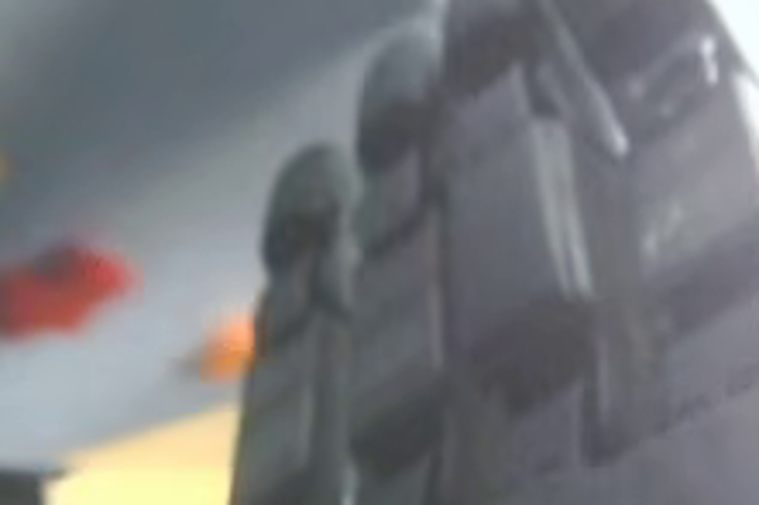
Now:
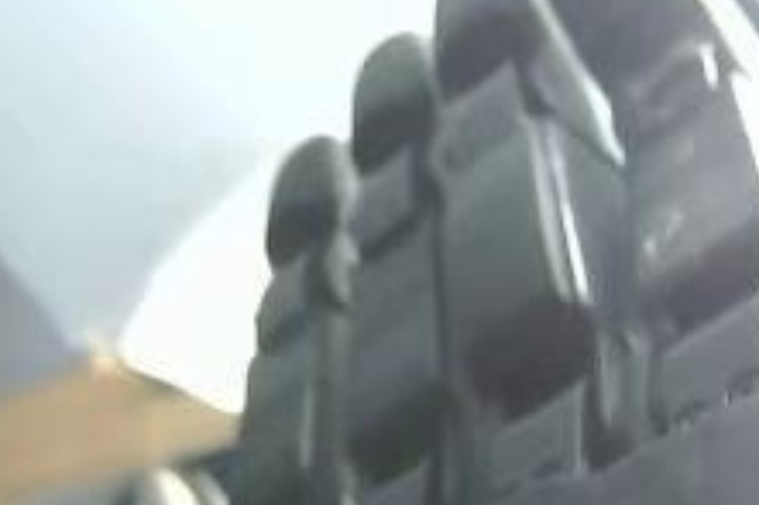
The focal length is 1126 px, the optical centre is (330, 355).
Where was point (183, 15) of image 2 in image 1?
out of view
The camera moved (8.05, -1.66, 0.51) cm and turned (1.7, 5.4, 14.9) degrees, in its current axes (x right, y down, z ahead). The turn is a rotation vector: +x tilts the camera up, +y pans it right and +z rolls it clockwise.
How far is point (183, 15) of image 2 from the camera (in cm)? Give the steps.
Same point in image 1: out of view, so can't triangulate
Estimated depth ≈ 22.0 cm
